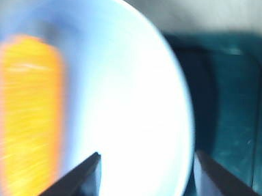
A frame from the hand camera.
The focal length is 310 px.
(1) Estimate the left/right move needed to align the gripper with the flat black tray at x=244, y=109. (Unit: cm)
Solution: It's 5.9cm right.
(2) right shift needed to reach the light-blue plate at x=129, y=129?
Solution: No
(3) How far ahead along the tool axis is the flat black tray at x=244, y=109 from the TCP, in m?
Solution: Looks like 0.066m.
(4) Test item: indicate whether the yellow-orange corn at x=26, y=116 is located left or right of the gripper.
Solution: Going by the photo, left.
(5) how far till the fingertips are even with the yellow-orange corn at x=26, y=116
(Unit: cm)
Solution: Around 9.1cm to go.
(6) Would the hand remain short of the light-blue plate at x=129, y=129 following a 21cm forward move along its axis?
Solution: No
